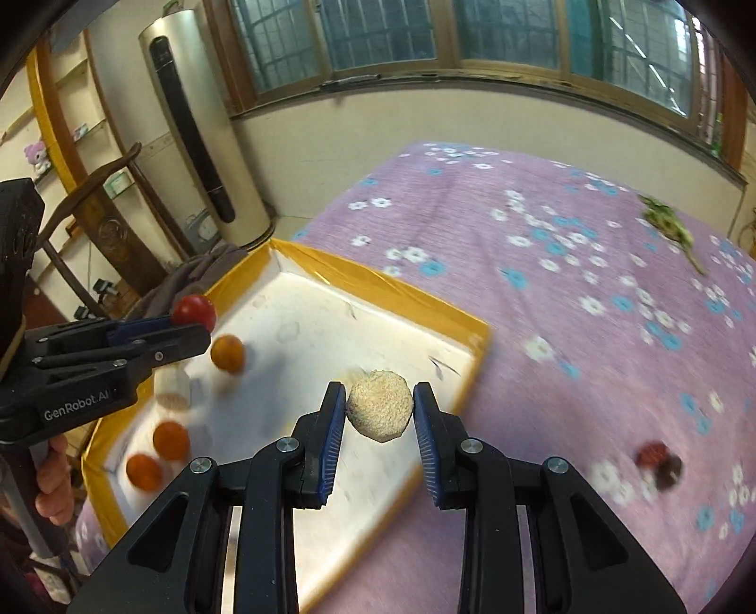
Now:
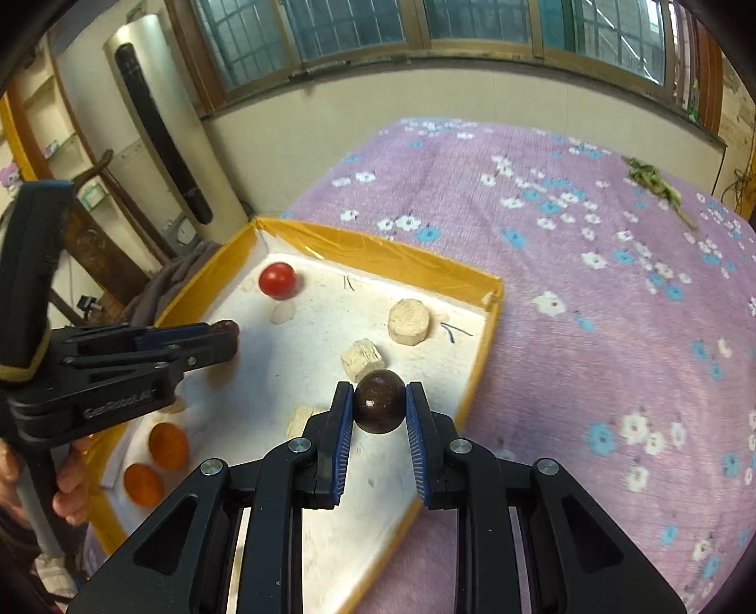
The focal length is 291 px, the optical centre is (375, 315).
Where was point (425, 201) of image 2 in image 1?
[435, 234]
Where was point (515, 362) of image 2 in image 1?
[496, 403]
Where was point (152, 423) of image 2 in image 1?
[158, 418]
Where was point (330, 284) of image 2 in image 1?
[334, 310]
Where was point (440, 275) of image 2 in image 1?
[434, 314]
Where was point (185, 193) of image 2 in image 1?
[210, 190]
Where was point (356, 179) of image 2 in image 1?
[372, 204]
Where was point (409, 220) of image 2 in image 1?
[416, 252]
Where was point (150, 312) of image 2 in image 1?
[164, 307]
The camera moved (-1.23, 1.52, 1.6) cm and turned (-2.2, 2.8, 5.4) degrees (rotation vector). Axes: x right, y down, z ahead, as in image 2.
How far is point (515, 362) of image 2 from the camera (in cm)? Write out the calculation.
Match in image 1: (496, 403)
Lens distortion: too large to triangulate
Estimated depth ~ 17.6 cm
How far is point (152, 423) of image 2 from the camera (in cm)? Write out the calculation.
Match in image 1: (158, 418)
Lens distortion: too large to triangulate
Estimated depth ~ 18.2 cm
